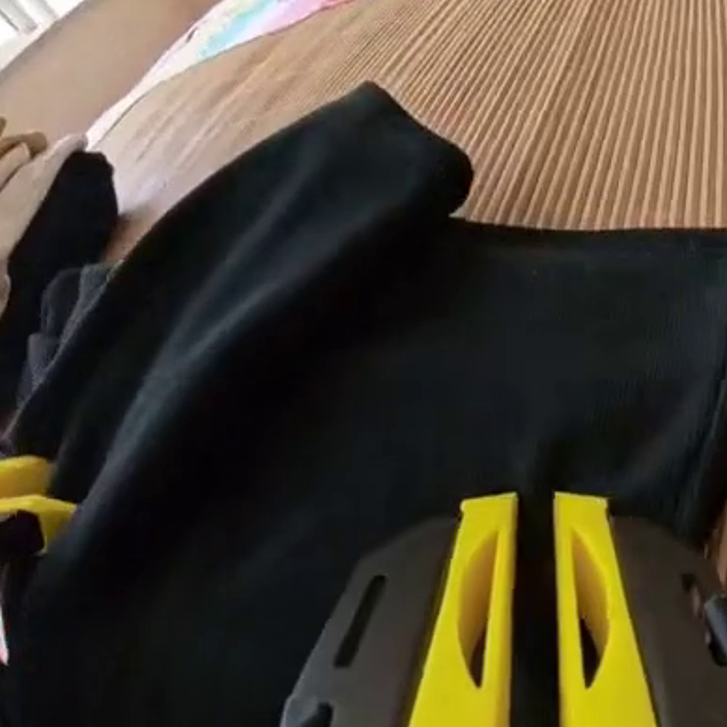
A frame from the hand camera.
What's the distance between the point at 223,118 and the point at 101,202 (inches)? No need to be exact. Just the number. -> 8
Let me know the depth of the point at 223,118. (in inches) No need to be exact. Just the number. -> 30
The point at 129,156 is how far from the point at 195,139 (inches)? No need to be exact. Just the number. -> 9
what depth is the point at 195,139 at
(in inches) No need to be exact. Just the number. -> 30
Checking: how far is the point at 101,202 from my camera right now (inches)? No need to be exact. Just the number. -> 28
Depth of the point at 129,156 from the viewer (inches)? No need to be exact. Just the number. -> 36
